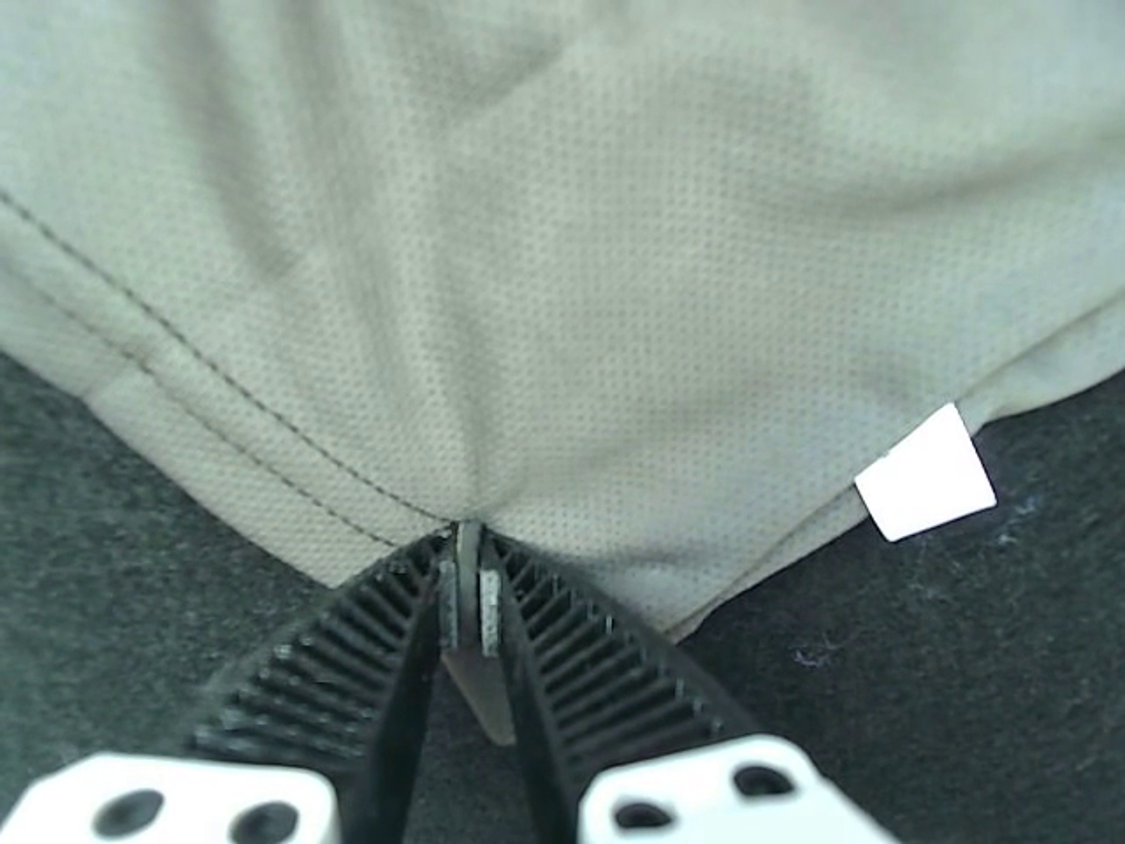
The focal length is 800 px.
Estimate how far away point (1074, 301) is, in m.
0.111
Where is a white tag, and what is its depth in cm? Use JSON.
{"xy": [929, 475], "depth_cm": 12.3}
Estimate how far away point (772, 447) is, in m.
0.119
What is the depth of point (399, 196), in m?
0.112
